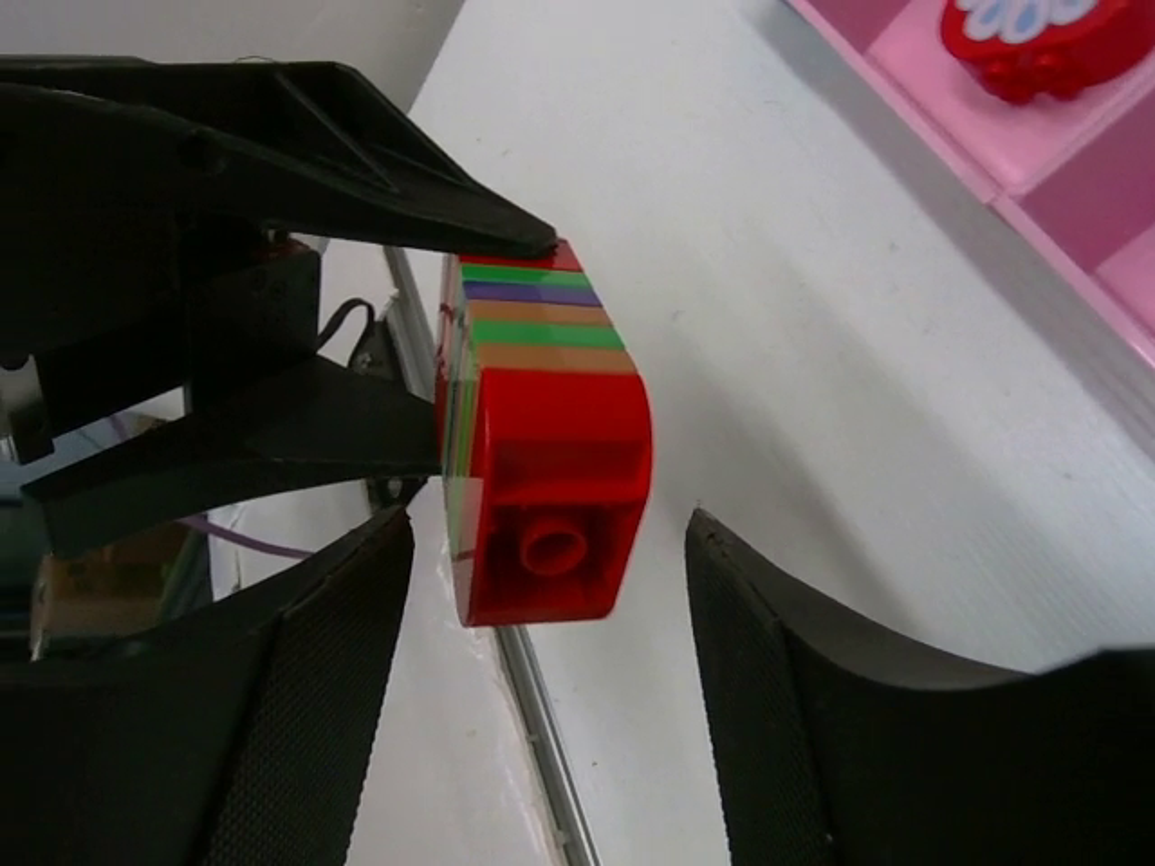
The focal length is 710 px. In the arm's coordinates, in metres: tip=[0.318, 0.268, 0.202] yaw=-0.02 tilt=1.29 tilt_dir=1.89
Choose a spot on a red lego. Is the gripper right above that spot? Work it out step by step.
Red lego: pixel (544, 410)
Where the gripper would land: (548, 522)
Gap right in the picture ≈ 0.022 m
Gap up in the picture ≈ 0.016 m
Picture right, in the arm's axes = (cos(yaw), sin(yaw)) = (cos(-0.02), sin(-0.02)) = (1.000, -0.020)
Picture up, in the arm's axes = (-sin(yaw), cos(yaw)) = (0.020, 1.000)
Move = gap right · picture right + gap up · picture up = 0.022 · (1.000, -0.020) + 0.016 · (0.020, 1.000) = (0.022, 0.016) m
New position = tip + move = (0.318, 0.268) + (0.022, 0.016) = (0.340, 0.284) m
Length of the move = √(0.022² + 0.016²) = 0.027 m
Lined up (within 0.02 m)? 0.027 ≥ 0.02, so no
